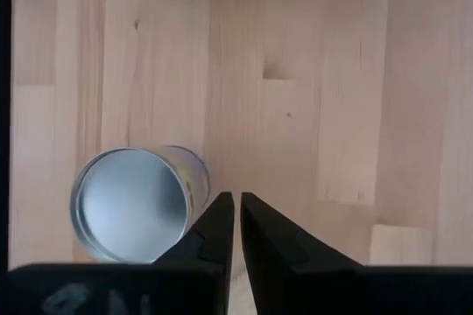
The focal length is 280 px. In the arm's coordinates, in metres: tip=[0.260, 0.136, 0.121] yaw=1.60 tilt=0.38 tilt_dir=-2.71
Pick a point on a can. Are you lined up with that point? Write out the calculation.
Can: at (140, 191)
Going straight down, the gripper lands at: (249, 177)
Offset right in the picture ≈ -0.055 m
Offset up in the picture ≈ 0.000 m
Picture right, in the arm's axes = (cos(yaw), sin(yaw)) = (cos(1.60), sin(1.60)) = (-0.029, 1.000)
Picture up, in the arm's axes = (-sin(yaw), cos(yaw)) = (-1.000, -0.029)
Move = offset right · picture right + offset up · picture up = -0.055 · (-0.029, 1.000) + 0.000 · (-1.000, -0.029) = (0.002, -0.055) m
Goal = tip + move = (0.260, 0.136) + (0.002, -0.055) = (0.262, 0.081) m
Distance to move = √(0.002² + (-0.055)²) = 0.055 m
Lined up (within 0.02 m)? 0.055 ≥ 0.02, so no
